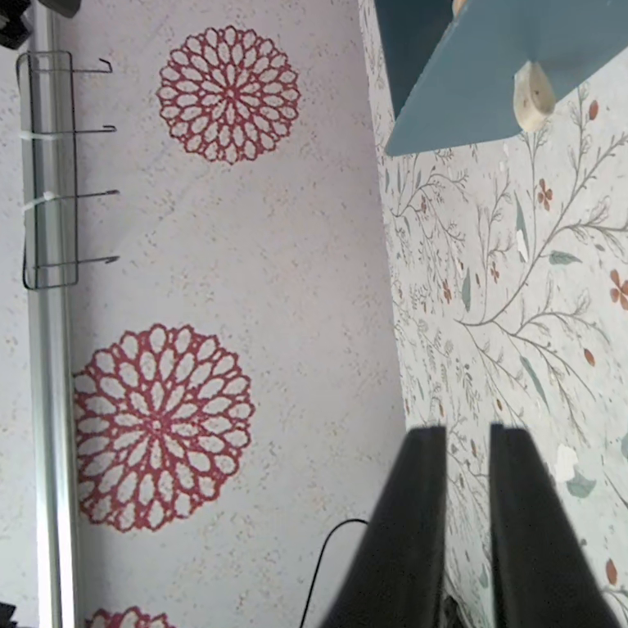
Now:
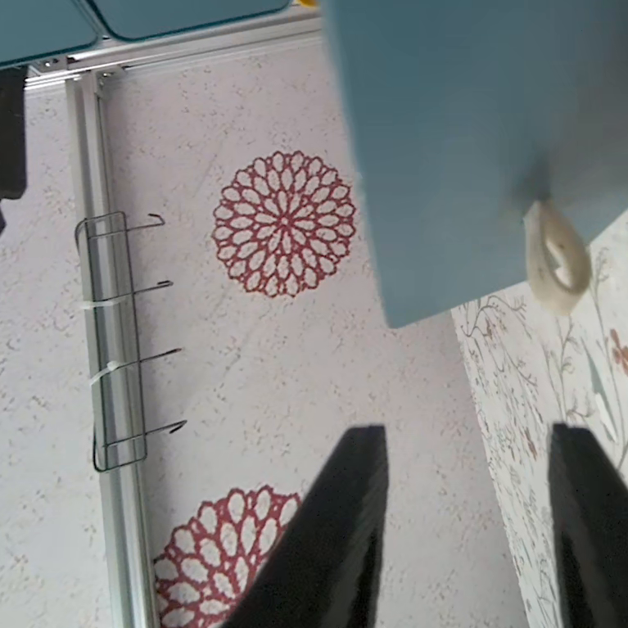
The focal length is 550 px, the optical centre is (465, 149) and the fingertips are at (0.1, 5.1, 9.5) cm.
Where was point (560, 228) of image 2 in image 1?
[539, 80]
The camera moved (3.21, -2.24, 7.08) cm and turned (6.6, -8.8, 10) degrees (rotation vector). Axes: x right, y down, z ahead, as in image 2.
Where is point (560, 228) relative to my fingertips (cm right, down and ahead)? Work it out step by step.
Match in image 1: (539, 80)
Lens distortion: small, but non-square pixels can throw off triangulation
Depth ≈ 10.7 cm
Right of the camera = (x - centre x) × depth / focal length = (560 - 465) × 10.7 / 550 = 1.8 cm
Down from the camera = (y - centre y) × depth / focal length = (228 - 149) × 10.7 / 550 = 1.5 cm
From the fingertips = (right, down, depth) - fingertips = (1.8, 1.5, 10.7) - (0.1, 5.1, 9.5) = (1.7, -3.6, 1.2) cm
Between the fingers? no
